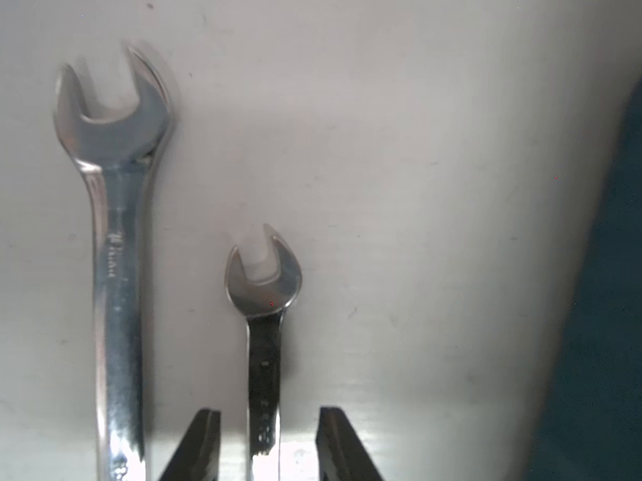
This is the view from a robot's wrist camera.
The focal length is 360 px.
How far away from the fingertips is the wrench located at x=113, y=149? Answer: ~8.6 cm.
